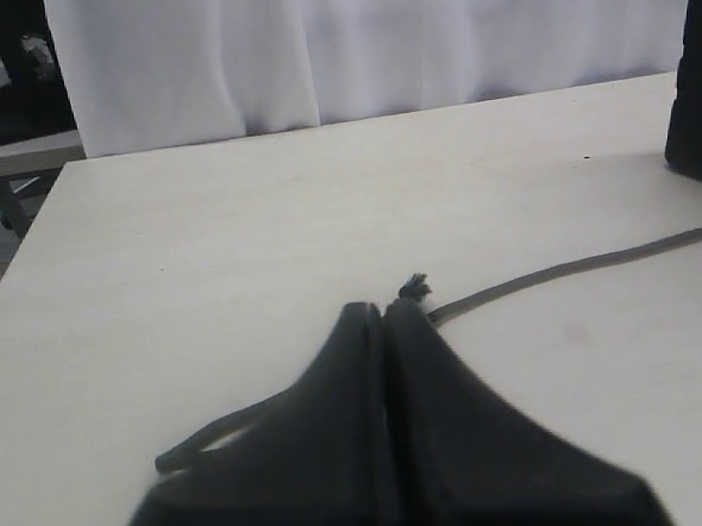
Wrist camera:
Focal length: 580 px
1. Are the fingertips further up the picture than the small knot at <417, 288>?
no
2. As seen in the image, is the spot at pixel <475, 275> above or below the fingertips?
above
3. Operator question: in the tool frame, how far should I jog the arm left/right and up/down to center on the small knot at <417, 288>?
2.5 centimetres to the right, 12.0 centimetres down
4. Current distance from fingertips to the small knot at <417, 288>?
28.9 centimetres
